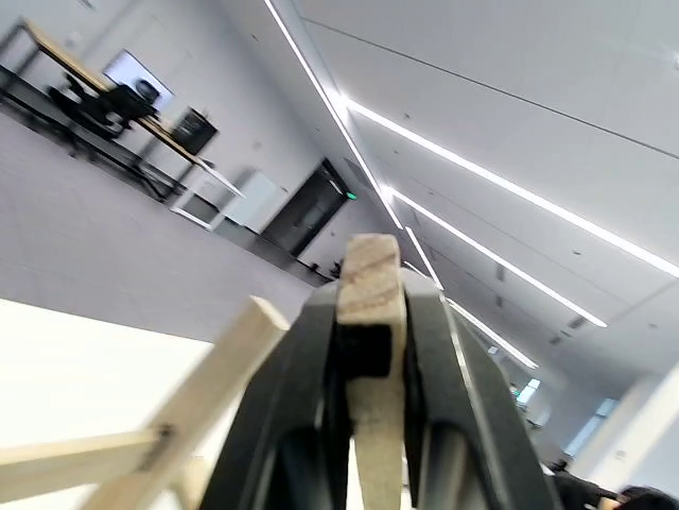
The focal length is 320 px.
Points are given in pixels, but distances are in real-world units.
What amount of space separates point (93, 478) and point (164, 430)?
0.045 m

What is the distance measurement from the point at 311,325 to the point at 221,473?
0.100ft

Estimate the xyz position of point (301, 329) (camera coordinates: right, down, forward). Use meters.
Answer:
(-0.010, 0.013, 0.070)

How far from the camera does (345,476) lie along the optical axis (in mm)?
72

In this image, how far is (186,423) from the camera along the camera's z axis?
224mm

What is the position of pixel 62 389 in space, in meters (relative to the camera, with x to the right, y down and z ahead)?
(-0.325, 0.134, 0.363)

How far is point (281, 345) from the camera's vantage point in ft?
0.223

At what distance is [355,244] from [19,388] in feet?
1.453

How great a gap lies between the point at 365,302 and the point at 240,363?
0.604ft

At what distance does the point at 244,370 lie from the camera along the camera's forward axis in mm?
222

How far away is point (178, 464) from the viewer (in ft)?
0.749

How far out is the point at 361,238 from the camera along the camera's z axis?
92 mm

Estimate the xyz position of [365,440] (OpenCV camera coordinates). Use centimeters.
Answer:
(0.4, 4.2, 7.9)

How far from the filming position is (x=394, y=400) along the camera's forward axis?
2.84 inches

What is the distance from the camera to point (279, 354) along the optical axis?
0.066 meters

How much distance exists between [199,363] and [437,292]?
0.700 ft

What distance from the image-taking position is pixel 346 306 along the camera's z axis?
6.8 cm
